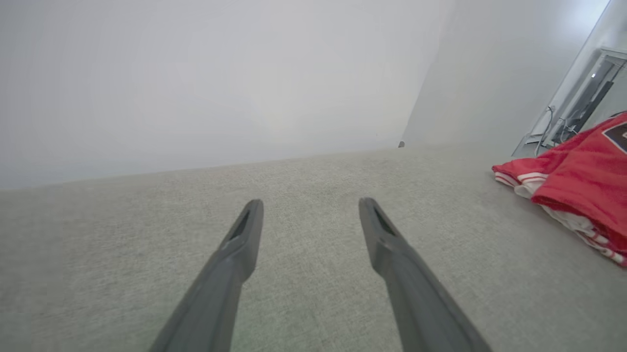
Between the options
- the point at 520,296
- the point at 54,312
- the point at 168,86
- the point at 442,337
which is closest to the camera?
the point at 442,337

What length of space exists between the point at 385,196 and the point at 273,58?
0.300m

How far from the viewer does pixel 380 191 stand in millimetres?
281

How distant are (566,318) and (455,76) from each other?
718 millimetres

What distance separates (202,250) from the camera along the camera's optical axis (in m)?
0.181

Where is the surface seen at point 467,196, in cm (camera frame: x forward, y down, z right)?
(30.2, 3.6, 19.7)

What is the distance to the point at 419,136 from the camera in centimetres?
80.6

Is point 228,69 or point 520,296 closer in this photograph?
point 520,296

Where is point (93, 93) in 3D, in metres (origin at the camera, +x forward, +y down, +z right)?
(0.321, -0.102, -0.298)

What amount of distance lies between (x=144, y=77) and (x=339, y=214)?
33.5cm

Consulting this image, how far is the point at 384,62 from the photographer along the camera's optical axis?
52.9 centimetres

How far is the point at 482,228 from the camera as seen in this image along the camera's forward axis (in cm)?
25.0

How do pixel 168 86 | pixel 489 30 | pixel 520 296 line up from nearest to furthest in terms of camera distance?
1. pixel 520 296
2. pixel 168 86
3. pixel 489 30

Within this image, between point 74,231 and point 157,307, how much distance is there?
0.107m

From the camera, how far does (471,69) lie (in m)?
0.738

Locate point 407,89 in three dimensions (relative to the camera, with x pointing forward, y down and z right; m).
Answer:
(0.606, -0.199, 0.242)

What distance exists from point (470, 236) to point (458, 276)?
0.062 metres

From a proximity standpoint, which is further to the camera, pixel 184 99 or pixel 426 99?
pixel 426 99

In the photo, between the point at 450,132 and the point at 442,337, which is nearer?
the point at 442,337

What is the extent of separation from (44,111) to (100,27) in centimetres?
13.7

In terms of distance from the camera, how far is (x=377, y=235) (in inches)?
3.09

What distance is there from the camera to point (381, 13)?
0.466 meters

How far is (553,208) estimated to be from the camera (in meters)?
0.290
